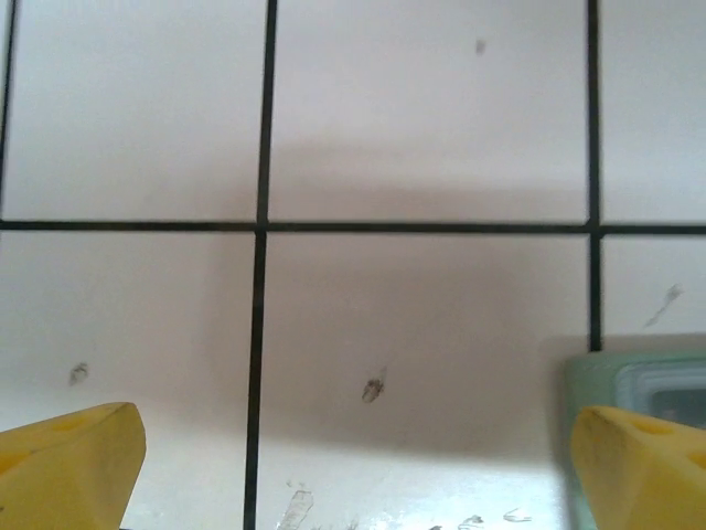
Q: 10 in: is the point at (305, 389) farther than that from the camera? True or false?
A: false
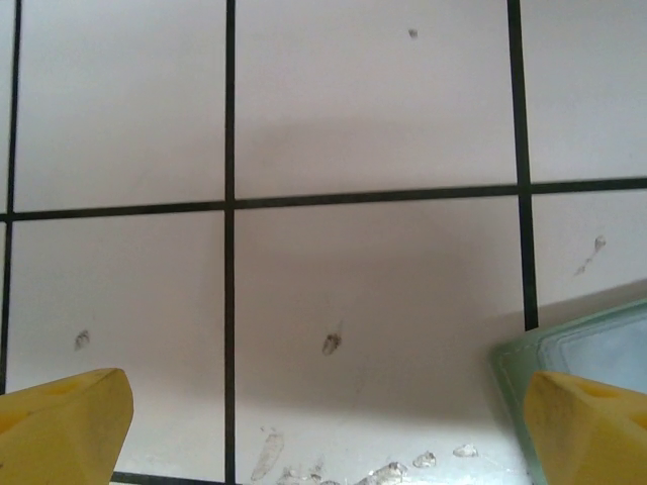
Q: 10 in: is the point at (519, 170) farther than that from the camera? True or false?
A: false
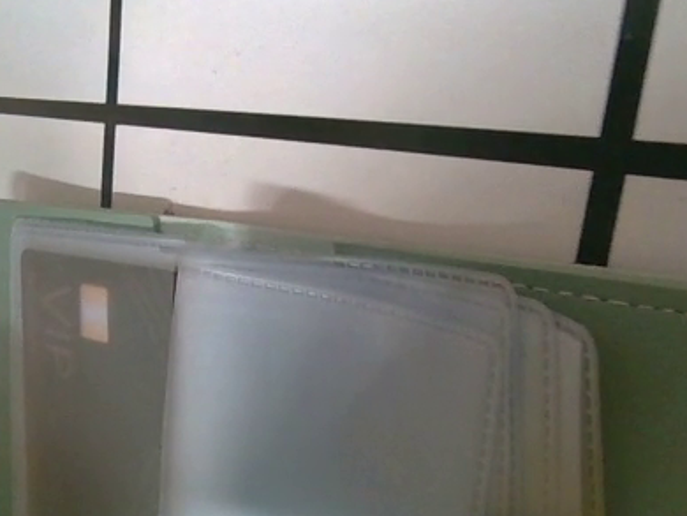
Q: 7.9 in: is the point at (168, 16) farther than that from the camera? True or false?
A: false
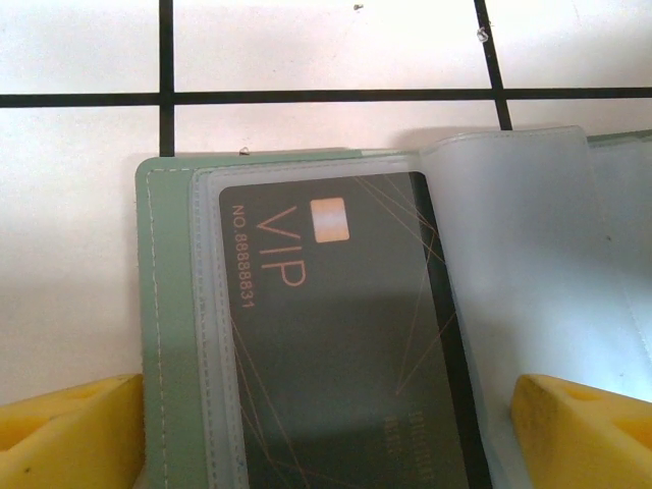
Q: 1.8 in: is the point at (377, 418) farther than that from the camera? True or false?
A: true
